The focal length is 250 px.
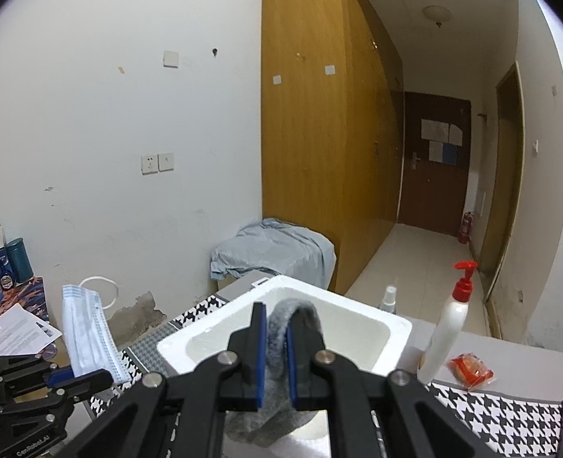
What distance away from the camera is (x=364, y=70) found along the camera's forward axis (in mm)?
1360

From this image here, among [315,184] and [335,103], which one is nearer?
[335,103]

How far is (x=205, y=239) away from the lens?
52.73 inches

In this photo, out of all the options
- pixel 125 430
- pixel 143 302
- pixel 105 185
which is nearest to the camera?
pixel 125 430

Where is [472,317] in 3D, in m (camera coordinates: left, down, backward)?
(-1.501, 0.647, -1.391)

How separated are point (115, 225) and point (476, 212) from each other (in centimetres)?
379.3

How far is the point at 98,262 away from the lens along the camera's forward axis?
0.84m

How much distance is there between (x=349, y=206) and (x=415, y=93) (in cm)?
278.5

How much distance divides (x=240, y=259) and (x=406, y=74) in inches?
142.33

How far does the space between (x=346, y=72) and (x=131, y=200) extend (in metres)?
1.27

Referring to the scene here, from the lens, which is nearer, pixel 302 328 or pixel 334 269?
pixel 302 328

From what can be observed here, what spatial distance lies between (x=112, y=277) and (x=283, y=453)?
1108 millimetres

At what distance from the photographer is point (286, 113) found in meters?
1.41

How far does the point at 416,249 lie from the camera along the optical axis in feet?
8.55

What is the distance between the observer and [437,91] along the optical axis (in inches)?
103.50

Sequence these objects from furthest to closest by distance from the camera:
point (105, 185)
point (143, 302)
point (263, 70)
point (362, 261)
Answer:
point (362, 261), point (263, 70), point (143, 302), point (105, 185)

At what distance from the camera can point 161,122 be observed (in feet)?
3.18

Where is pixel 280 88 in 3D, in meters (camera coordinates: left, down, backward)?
(0.003, -0.889, -1.373)

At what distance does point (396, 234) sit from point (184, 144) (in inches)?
114.34

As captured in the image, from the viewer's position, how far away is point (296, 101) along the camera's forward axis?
134.3cm

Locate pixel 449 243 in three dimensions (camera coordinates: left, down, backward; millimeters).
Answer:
(-2327, 152, -2818)

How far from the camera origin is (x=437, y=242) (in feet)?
9.25

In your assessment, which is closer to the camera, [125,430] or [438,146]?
[125,430]
